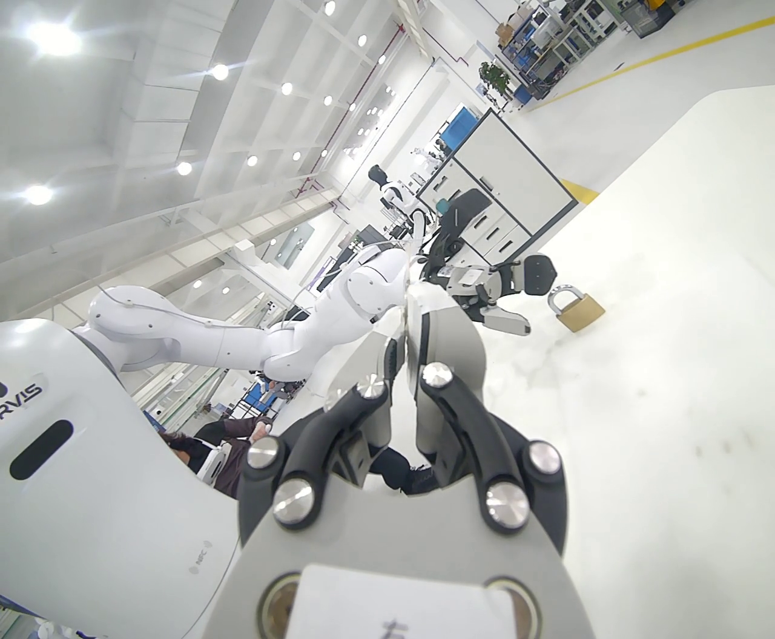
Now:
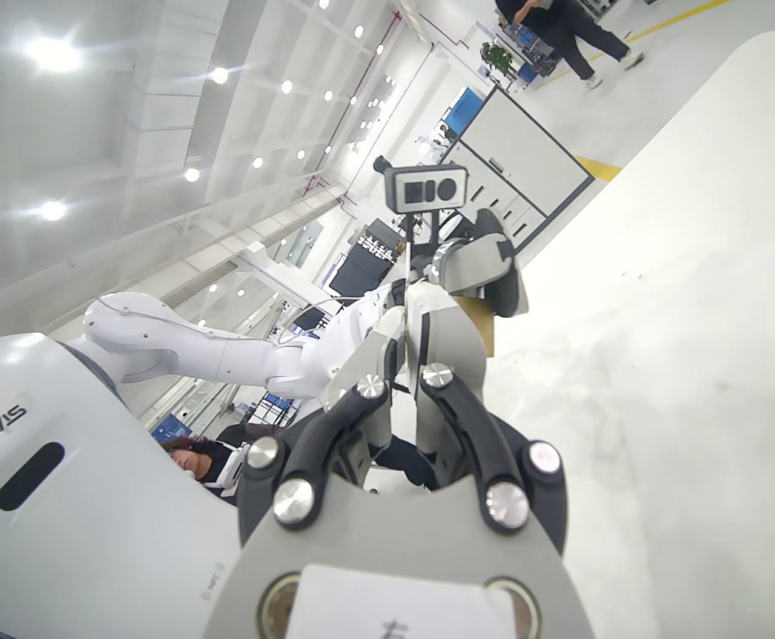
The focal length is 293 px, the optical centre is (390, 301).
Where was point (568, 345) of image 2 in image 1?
[534, 356]
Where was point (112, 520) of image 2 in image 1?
[111, 498]
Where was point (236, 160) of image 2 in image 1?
[230, 156]
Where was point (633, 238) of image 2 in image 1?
[595, 265]
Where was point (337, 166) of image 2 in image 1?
[332, 170]
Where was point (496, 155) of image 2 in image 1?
[487, 174]
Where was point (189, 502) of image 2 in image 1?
[182, 485]
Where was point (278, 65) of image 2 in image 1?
[279, 67]
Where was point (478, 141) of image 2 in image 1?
[470, 159]
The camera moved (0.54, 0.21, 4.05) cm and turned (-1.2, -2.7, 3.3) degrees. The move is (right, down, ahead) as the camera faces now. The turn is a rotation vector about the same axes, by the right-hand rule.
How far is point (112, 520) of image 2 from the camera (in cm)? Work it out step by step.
Same point in image 1: (111, 498)
Lens distortion: too large to triangulate
Estimated depth ≈ 26.5 cm
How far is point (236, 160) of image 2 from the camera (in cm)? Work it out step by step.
Same point in image 1: (230, 156)
Lens distortion: small
Without the rotation = (230, 156) rotated by (1.2, 2.7, -3.3) degrees = (238, 161)
Shift in x = 238 − 236 = 2 px, too small to triangulate
Estimated depth ≈ 380.6 cm
